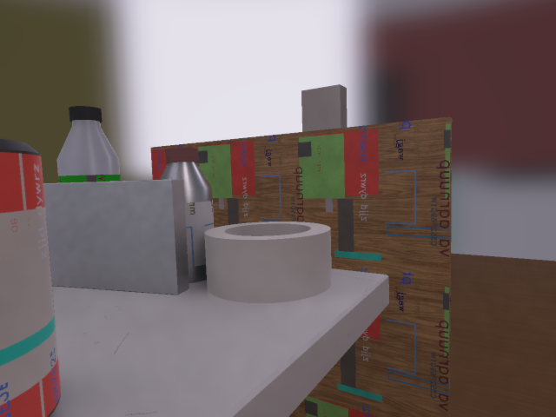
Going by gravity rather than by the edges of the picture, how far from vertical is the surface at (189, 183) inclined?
30°.
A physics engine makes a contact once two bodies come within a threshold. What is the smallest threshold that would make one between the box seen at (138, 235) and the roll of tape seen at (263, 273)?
0.6 inches.
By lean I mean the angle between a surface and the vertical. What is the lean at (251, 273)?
0°.
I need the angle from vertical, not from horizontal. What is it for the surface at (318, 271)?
0°.
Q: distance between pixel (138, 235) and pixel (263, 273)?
4.5 inches.
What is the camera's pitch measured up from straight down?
85°.
